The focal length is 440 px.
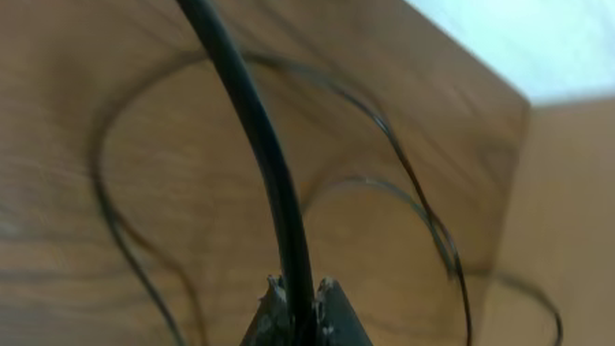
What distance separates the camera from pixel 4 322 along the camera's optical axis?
0.265m

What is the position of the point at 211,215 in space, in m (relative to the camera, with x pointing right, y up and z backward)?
(-0.073, -0.032, -0.335)

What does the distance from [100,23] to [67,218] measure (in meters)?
0.131

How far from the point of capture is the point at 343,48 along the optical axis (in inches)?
15.75

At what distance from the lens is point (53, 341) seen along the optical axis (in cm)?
27.9

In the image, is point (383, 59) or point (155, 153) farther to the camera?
point (383, 59)

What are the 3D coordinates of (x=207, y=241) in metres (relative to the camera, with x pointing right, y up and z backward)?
(-0.076, -0.051, -0.334)

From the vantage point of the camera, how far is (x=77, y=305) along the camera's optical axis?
28.6 cm

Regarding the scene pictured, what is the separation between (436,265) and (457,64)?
0.216 m

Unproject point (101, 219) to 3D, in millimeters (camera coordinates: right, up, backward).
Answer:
(-138, -31, -294)

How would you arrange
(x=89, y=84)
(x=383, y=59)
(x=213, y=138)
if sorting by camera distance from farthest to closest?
(x=383, y=59)
(x=213, y=138)
(x=89, y=84)

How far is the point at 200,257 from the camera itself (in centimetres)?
33.1

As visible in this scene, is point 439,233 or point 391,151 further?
point 439,233

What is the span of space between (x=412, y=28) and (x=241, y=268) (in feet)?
0.944

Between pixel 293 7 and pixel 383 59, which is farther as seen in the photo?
pixel 383 59

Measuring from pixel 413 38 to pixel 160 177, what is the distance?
0.936 feet

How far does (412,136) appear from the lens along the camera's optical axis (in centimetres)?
44.7

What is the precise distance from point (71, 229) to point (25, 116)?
76 millimetres

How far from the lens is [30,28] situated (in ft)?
0.887

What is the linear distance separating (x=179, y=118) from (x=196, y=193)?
0.057 meters

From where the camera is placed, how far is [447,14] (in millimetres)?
441

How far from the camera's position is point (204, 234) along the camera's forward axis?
332mm

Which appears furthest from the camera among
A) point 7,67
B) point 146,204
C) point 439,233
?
point 439,233
